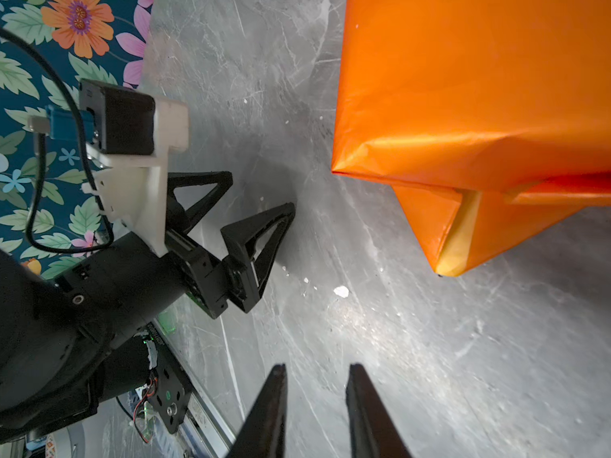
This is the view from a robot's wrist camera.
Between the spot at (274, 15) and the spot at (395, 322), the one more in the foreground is the spot at (395, 322).
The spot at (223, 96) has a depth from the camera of 12in.
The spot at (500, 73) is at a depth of 3in.
